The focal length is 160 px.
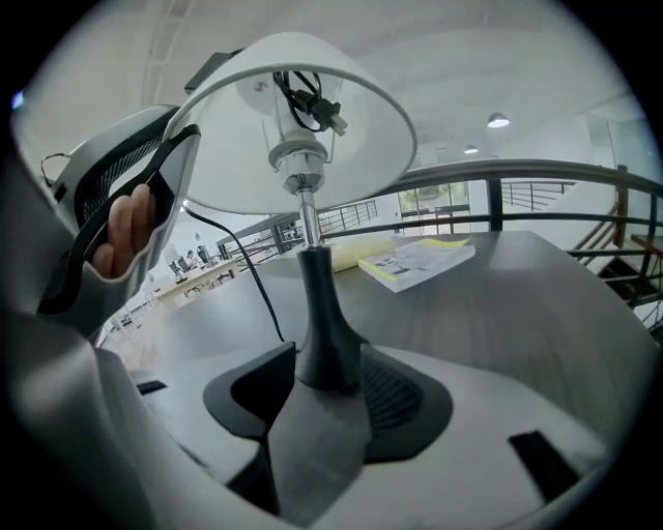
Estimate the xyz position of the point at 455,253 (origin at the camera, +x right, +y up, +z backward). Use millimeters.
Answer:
(283, 26, -306)

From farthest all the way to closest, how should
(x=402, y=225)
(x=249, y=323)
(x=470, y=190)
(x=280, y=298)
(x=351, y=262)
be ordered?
(x=470, y=190) > (x=402, y=225) > (x=351, y=262) > (x=280, y=298) > (x=249, y=323)

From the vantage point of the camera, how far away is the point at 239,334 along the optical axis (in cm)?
27.2

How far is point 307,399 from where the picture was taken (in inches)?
5.45

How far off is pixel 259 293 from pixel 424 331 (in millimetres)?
435

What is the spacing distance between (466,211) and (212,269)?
582.3cm

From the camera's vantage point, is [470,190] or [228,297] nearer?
[228,297]

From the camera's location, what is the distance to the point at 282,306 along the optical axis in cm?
34.3

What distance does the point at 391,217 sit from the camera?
17.220ft

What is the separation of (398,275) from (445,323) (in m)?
0.136

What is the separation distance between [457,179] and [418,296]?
0.579 metres

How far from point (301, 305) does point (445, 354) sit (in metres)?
0.272

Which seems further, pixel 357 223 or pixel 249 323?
pixel 357 223

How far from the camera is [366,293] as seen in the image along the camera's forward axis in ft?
1.014

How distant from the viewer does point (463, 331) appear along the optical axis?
0.156 m

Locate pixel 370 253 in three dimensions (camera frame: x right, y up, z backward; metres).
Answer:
(0.113, 0.033, -0.457)

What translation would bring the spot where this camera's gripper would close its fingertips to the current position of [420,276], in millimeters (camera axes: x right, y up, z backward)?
(181, 28, -179)

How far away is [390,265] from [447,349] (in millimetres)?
232

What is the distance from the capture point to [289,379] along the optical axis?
0.286ft

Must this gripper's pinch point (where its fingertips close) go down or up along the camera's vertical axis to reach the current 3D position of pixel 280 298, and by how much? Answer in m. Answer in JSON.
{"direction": "down", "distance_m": 0.035}

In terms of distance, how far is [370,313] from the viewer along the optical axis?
25.1cm

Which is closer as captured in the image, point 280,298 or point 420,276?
point 420,276

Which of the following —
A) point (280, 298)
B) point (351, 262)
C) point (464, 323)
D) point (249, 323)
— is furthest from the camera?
point (351, 262)

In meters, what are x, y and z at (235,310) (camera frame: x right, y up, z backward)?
(-0.266, -0.126, -0.380)

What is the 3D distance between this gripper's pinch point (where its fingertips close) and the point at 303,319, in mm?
189

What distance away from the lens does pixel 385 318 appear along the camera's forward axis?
0.229 m

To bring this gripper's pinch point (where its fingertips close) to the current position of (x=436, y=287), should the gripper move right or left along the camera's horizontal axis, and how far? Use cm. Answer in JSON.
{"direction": "right", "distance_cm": 20.0}
